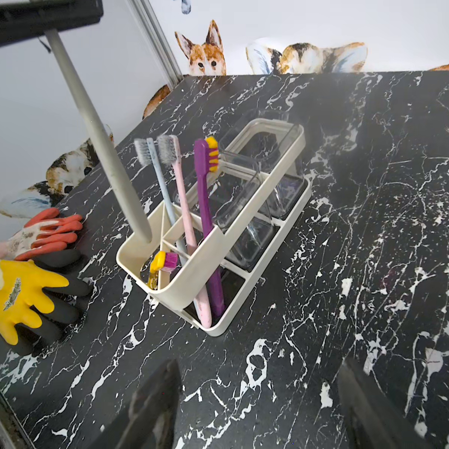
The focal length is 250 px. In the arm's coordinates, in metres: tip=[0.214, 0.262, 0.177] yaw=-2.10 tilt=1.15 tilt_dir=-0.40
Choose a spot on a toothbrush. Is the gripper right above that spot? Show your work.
Toothbrush: at (206, 156)
Spot straight below the gripper: (312, 411)
Offset right in the picture: about -0.042 m
Offset up in the picture: about 0.134 m
Picture right, in the arm's axes = (cos(yaw), sin(yaw)) = (cos(-2.10), sin(-2.10)) = (-0.505, -0.863)
Picture up, in the arm's axes = (-sin(yaw), cos(yaw)) = (0.863, -0.505)
Move = offset right * picture right + offset up * picture up = -0.042 * (-0.505, -0.863) + 0.134 * (0.863, -0.505) = (0.137, -0.031) m
Goal = tip + move = (0.214, 0.262) + (0.137, -0.031) = (0.351, 0.231) m
Distance to move = sqrt(0.137^2 + (-0.031)^2) = 0.140 m
Lined up (within 0.02 m)? 0.140 >= 0.02, so no
